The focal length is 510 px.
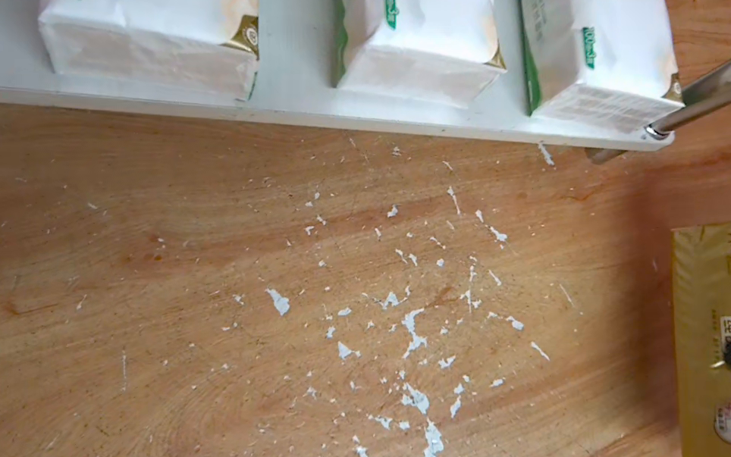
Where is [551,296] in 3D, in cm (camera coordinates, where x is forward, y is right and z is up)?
(39.9, 14.9, -5.0)

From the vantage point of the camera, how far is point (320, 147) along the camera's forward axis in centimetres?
36.3

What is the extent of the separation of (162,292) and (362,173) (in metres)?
0.15

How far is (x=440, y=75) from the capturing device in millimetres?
289

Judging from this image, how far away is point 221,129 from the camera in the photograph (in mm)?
341

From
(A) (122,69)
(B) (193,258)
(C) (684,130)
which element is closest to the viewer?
(A) (122,69)

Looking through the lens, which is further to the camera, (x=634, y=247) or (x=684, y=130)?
(x=684, y=130)

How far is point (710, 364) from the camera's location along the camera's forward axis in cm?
35.4

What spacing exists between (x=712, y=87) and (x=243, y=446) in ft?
1.25

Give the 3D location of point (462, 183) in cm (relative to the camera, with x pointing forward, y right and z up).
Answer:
(39.6, 7.7, 3.3)

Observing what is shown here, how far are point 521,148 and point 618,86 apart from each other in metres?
0.12

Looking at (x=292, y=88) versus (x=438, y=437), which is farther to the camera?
(x=438, y=437)

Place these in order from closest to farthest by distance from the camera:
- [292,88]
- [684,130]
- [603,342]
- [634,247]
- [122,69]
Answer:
[122,69] → [292,88] → [603,342] → [634,247] → [684,130]

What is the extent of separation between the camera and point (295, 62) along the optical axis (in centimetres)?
29.9

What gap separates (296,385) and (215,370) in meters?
0.05

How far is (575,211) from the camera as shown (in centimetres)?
42.8

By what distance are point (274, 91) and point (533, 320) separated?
24.9cm

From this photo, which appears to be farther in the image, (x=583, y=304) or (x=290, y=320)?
(x=583, y=304)

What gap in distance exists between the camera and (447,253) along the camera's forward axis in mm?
377

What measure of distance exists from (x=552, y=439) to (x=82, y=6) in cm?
37.8

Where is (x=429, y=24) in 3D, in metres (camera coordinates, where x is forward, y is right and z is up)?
(0.266, 0.034, 0.100)

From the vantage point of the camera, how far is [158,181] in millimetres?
321

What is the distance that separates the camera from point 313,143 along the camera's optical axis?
0.36 metres
